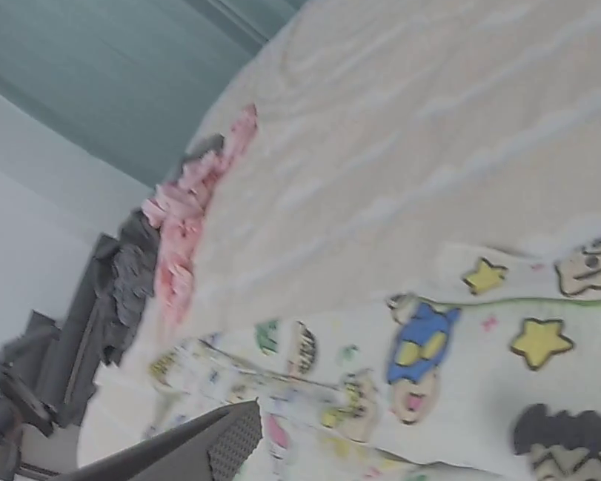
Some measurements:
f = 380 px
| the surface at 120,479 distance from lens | 6 cm. |
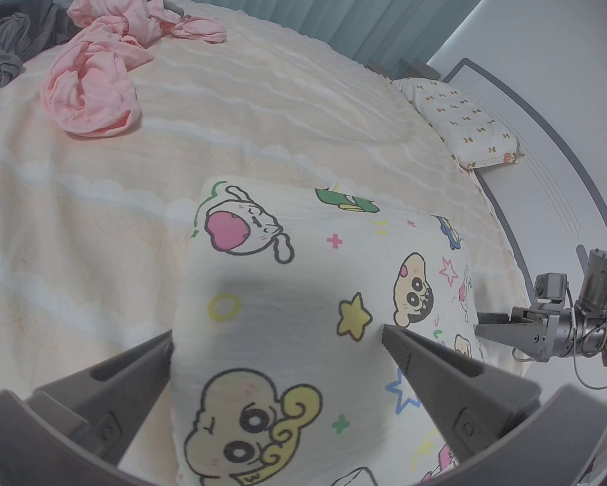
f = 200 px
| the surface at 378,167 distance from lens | 26 cm. |
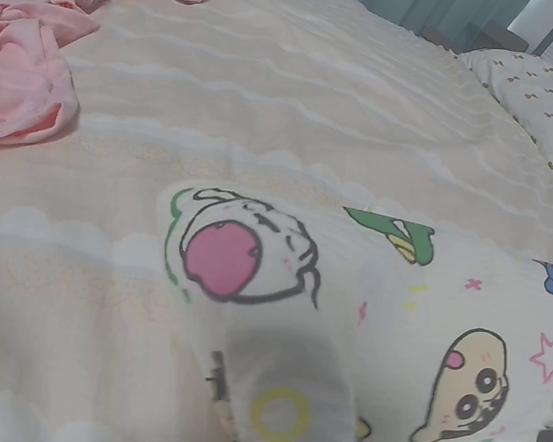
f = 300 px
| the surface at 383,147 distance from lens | 24 cm. |
